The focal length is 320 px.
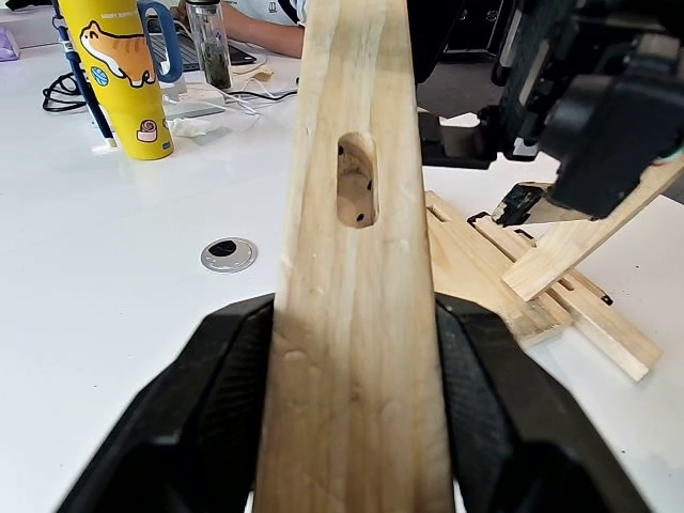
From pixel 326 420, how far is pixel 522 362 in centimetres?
4.0

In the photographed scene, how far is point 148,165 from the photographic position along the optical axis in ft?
1.609

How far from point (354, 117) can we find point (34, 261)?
413mm

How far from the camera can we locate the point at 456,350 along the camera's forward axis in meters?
0.069

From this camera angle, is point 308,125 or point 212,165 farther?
point 212,165

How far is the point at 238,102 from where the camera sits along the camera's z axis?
2.180 ft

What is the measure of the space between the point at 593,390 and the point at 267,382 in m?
0.323

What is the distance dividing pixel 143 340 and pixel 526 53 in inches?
12.92

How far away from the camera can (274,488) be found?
0.211 ft

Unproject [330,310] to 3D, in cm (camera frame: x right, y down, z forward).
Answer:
(-0.4, 0.7, 7.8)

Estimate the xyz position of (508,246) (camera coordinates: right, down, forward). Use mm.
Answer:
(187, -40, 383)

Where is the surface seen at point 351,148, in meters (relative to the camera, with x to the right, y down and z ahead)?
(0.001, -0.041, 0.101)

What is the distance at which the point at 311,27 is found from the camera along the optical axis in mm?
117

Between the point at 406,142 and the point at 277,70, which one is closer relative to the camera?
the point at 406,142

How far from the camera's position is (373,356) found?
73 mm

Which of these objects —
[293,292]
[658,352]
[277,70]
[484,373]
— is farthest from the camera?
[277,70]

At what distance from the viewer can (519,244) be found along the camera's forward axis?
38.6cm

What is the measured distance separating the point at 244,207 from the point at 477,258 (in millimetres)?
298

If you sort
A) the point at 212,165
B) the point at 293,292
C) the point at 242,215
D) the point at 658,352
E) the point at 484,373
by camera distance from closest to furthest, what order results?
the point at 484,373 → the point at 293,292 → the point at 658,352 → the point at 242,215 → the point at 212,165

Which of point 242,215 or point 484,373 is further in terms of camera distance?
point 242,215

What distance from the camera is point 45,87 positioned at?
0.680 metres

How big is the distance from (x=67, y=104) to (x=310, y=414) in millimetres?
842

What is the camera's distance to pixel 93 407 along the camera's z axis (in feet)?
0.795
